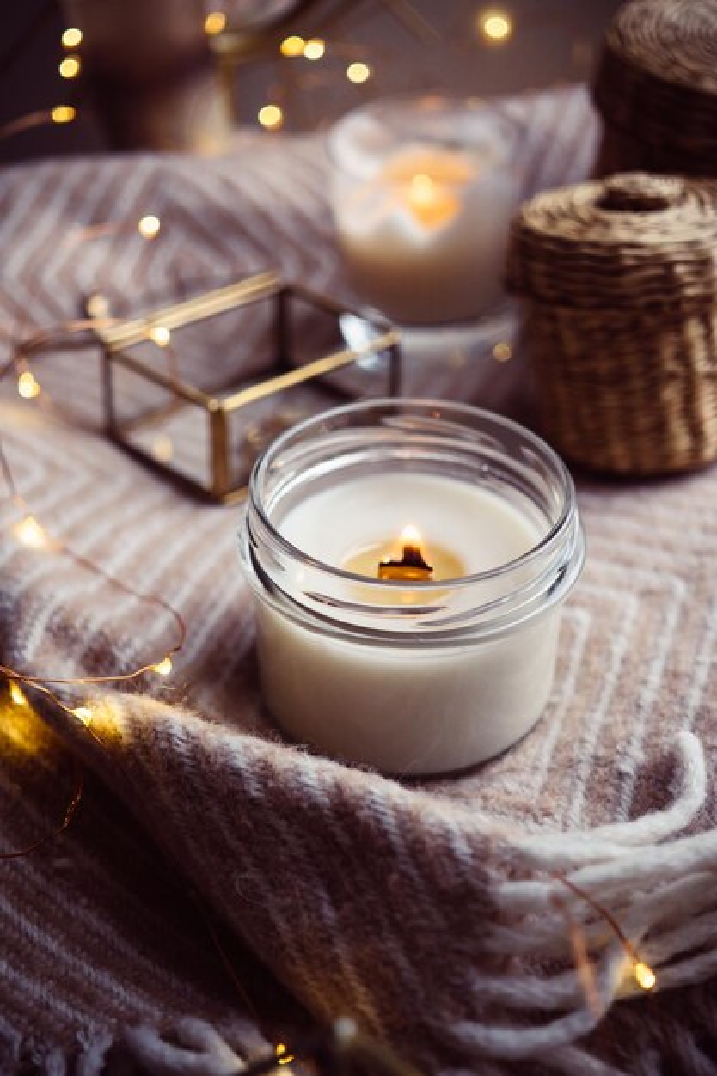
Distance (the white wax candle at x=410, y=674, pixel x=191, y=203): 27.8 cm
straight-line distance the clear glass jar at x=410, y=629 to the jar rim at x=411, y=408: 8.3 cm
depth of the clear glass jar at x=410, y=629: 48.8 cm
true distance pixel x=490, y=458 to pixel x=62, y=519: 12.4 cm
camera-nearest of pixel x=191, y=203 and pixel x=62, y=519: Pixel x=62, y=519
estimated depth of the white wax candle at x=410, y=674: 49.1 cm
